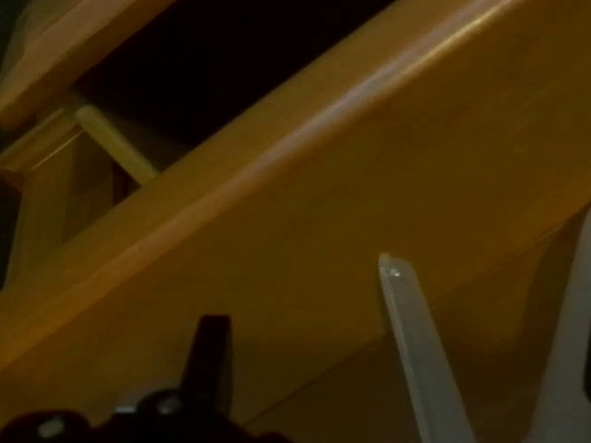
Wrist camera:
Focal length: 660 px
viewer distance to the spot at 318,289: 21.9 centimeters
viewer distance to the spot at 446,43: 18.5 centimeters
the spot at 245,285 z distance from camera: 21.1 centimeters
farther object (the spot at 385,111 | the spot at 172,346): the spot at 172,346
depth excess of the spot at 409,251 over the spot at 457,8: 3.1 centimeters
